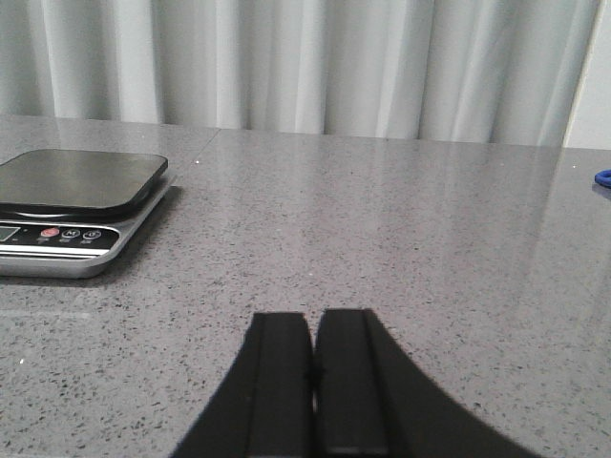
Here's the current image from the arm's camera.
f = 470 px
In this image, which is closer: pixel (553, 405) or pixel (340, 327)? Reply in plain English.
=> Pixel (340, 327) is the nearer one.
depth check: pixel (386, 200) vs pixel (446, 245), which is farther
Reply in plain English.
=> Pixel (386, 200) sits farther back.
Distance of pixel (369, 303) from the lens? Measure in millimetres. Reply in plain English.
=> The camera is 312 millimeters from pixel (369, 303).
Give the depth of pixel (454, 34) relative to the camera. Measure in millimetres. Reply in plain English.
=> Looks like 724 millimeters.
